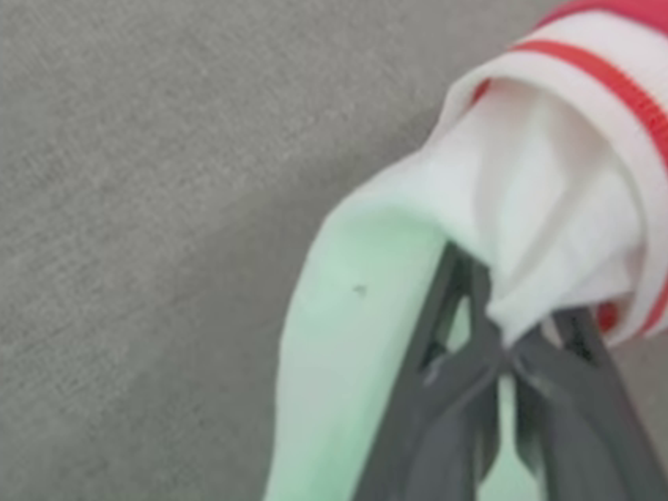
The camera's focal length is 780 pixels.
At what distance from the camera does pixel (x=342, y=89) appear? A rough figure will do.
Estimated at 311 mm.
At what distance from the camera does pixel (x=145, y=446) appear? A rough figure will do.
Estimated at 240 mm.
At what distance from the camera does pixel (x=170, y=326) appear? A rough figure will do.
Estimated at 259 mm.
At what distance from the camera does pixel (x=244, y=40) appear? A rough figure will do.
Estimated at 325 mm.
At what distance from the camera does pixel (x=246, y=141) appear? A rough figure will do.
Estimated at 297 mm.
